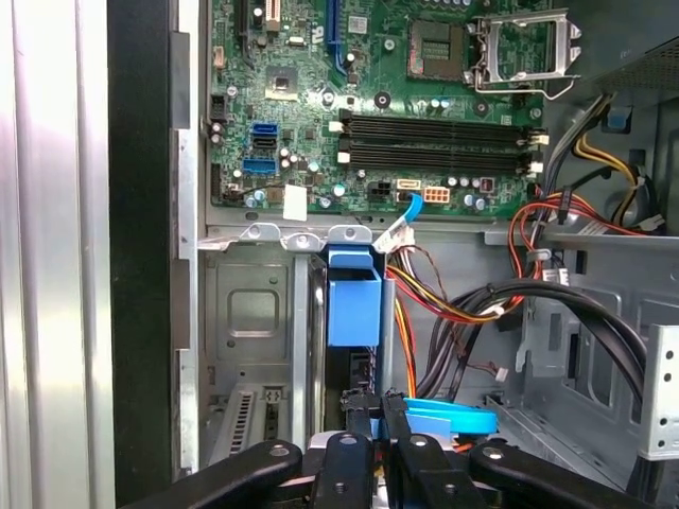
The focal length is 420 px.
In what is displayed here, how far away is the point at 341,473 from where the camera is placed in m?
0.096

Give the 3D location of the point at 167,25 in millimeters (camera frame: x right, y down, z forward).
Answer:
(-57, -77, 137)

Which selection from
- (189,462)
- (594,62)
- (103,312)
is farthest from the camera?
(103,312)

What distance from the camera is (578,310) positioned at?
0.830 ft

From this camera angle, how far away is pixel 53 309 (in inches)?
12.11

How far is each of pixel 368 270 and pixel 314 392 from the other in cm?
5.6

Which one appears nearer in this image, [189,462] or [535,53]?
[189,462]

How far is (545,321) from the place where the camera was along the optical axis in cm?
29.1

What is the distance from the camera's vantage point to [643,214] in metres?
0.345

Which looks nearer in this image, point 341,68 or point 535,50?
point 341,68

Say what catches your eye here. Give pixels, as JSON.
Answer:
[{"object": "disk", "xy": [450, 418]}]

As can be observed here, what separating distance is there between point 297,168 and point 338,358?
0.554 ft

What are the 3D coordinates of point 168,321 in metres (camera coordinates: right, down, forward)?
(-0.059, 0.021, 0.143)

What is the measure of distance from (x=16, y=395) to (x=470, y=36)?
1.419 feet

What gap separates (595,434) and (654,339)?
0.112 m

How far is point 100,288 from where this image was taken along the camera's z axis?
1.020ft

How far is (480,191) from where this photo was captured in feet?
1.037

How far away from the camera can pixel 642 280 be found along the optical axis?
0.757 feet
